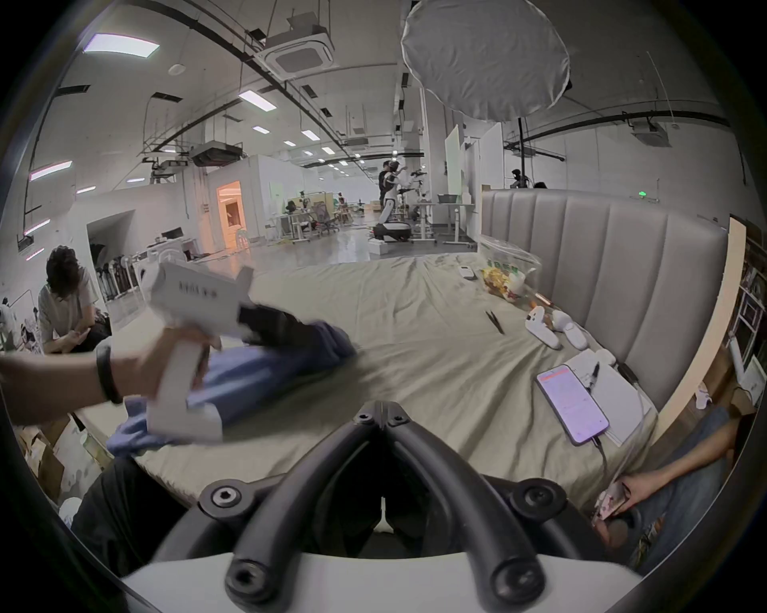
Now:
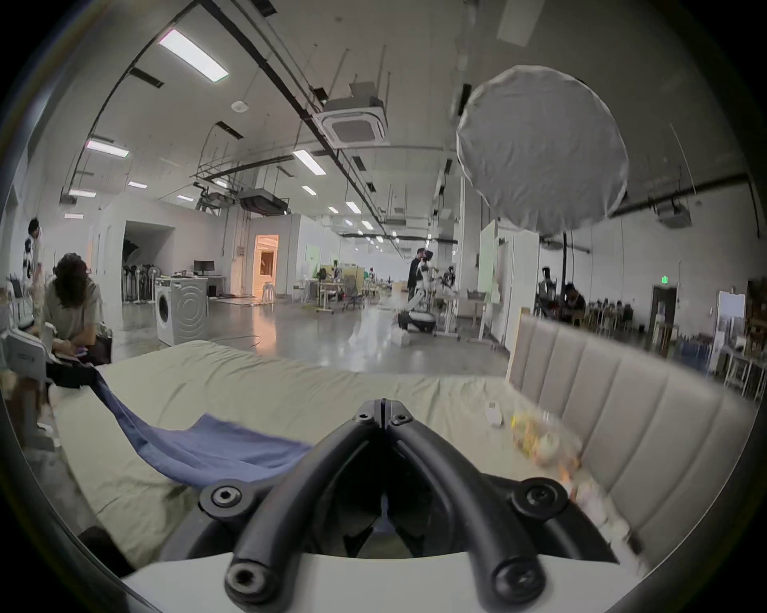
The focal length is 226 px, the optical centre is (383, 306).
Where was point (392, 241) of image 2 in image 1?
[357, 162]
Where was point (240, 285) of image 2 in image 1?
[211, 241]
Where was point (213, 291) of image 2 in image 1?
[188, 255]
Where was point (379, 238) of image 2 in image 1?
[342, 162]
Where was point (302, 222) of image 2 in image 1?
[260, 161]
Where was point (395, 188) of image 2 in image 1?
[351, 109]
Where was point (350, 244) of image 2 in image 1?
[313, 174]
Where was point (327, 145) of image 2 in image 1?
[274, 80]
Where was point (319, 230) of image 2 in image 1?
[280, 166]
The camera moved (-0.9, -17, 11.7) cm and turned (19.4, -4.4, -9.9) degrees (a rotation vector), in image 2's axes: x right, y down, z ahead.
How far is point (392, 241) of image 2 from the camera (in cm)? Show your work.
In image 1: (357, 162)
Lens distortion: too large to triangulate
Depth by eye ~ 730.9 cm
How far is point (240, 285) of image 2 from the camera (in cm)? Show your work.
In image 1: (211, 241)
Lens distortion: too large to triangulate
Depth by eye ~ 679.6 cm
